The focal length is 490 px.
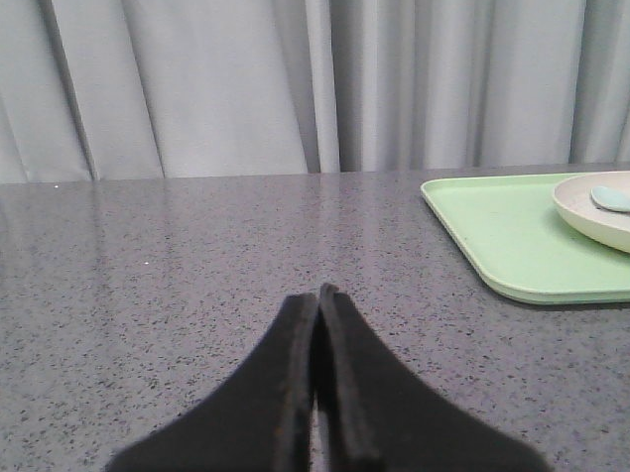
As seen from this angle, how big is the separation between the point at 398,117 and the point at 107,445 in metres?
0.545

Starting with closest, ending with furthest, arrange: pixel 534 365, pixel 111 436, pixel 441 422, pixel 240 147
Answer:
1. pixel 441 422
2. pixel 111 436
3. pixel 534 365
4. pixel 240 147

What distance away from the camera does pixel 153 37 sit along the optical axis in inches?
23.36

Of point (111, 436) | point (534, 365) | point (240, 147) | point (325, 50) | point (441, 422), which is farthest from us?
point (240, 147)

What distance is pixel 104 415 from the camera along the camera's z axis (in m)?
0.242

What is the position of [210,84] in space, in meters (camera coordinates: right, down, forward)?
(-0.133, -0.193, 0.615)

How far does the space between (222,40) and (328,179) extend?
217 millimetres

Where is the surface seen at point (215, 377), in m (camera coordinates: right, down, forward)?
(-0.053, 0.075, 0.264)

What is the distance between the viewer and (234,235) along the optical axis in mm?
454

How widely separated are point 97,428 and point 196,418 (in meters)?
0.198

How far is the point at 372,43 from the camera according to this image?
596mm

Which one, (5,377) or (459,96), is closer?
(5,377)

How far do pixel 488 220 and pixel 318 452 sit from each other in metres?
0.298

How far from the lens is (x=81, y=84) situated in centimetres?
60.5

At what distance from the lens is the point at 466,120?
653 mm

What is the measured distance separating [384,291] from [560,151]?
0.448 metres

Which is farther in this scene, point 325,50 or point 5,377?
point 325,50

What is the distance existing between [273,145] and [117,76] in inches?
8.24

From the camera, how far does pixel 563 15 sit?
0.584m

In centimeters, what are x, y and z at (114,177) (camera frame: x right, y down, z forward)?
(-27.2, -7.9, 66.1)

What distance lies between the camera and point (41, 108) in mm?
616

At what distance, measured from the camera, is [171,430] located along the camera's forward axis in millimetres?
65

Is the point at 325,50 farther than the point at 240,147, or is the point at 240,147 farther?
the point at 240,147
